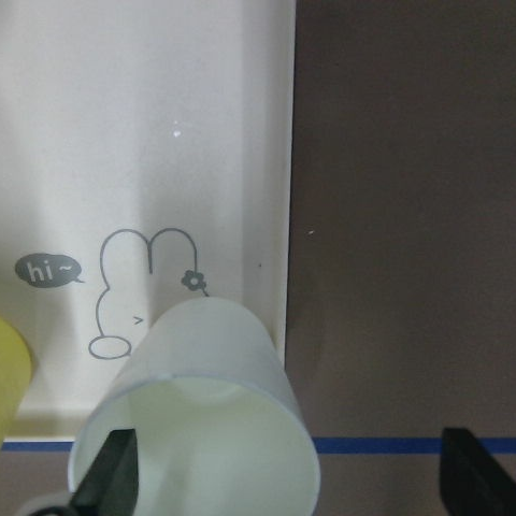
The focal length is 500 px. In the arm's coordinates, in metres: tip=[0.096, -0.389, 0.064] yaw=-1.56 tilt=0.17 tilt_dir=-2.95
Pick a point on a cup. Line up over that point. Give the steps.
Cup: at (203, 392)
Going straight down, the gripper lands at: (294, 438)
Error right in the image ~ -0.035 m
Error up in the image ~ -0.027 m (measured in the arm's xy plane; from this camera angle, the point appears above the landing spot)
Image right, in the arm's axes = (cos(yaw), sin(yaw)) = (cos(-1.56), sin(-1.56)) = (0.011, -1.000)
Image up, in the arm's axes = (-sin(yaw), cos(yaw)) = (1.000, 0.011)
Move = error right * image right + error up * image up = -0.035 * (0.011, -1.000) + (-0.027) * (1.000, 0.011) = (-0.027, 0.035) m
Target = tip + move = (0.096, -0.389) + (-0.027, 0.035) = (0.069, -0.354) m
Length of the move = sqrt((-0.027)**2 + 0.035**2) = 0.044 m
Lined up before the move (within 0.02 m)? 0.044 >= 0.02, so no
